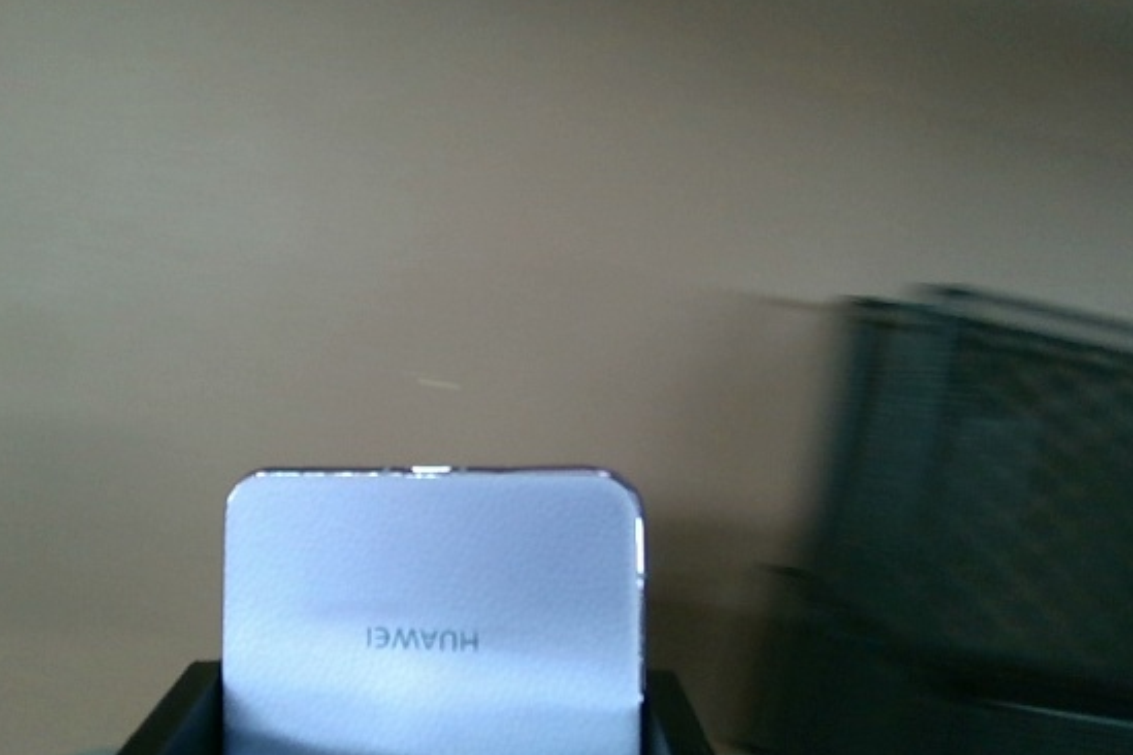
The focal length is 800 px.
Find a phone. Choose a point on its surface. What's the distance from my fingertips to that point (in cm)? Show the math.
Where the fingertips would meet: pixel (439, 696), depth ≈ 16.4 cm
Phone: pixel (434, 630), depth ≈ 14.2 cm
Forward = object depth - fingertip depth = 14.2 - 16.4 = -2.2 cm
Right of the fingertips ≈ 0.1 cm
Down from the fingertips ≈ -2.0 cm
Distance = √(forward² + right² + down²) = √((-2.2)² + 0.1² + (-2.0)²) = 3.0 cm
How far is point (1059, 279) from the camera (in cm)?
38.9
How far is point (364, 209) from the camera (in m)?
0.37
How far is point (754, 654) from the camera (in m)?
0.39
